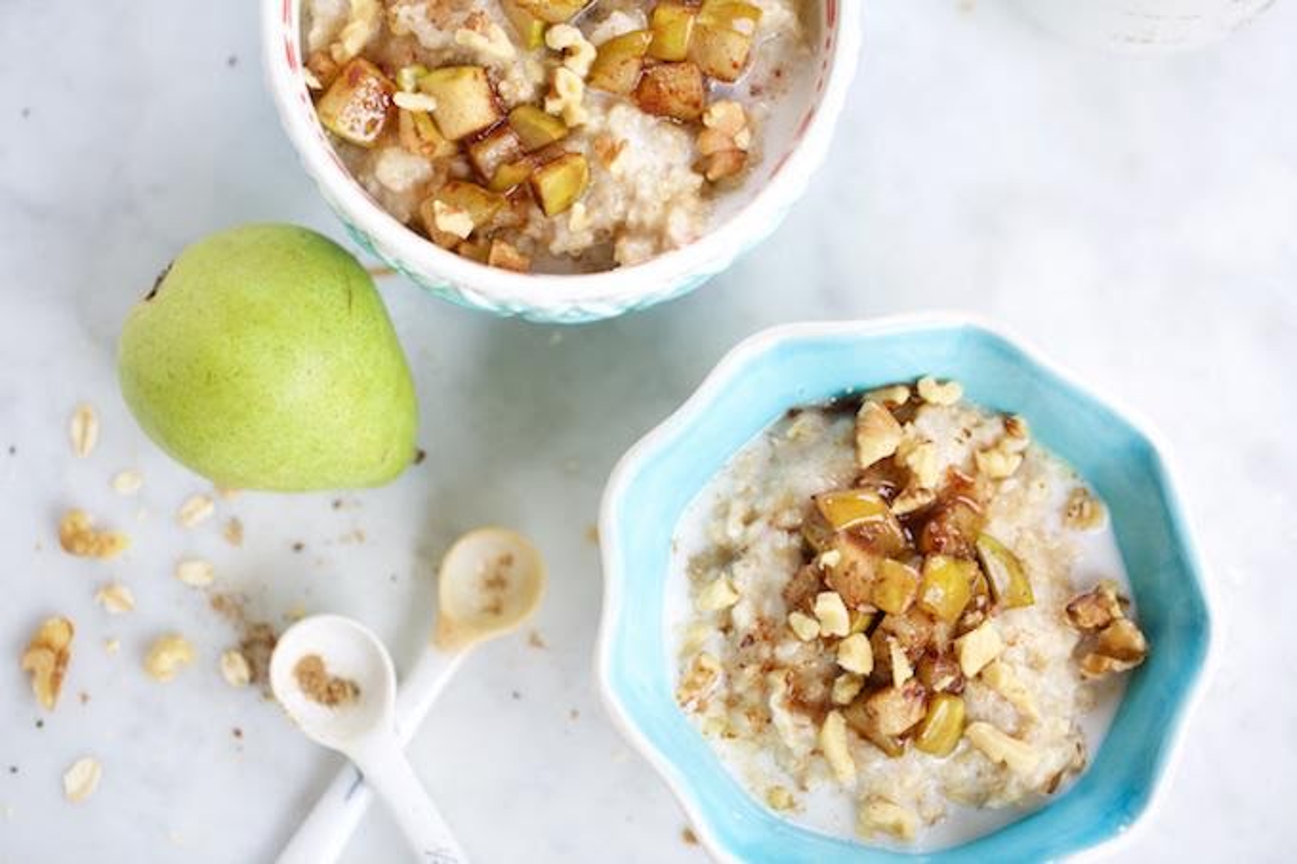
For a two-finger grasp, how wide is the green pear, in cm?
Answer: about 7.0 cm
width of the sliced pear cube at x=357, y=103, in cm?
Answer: about 1.7 cm
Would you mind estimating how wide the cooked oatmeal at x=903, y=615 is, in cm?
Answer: about 12.3 cm
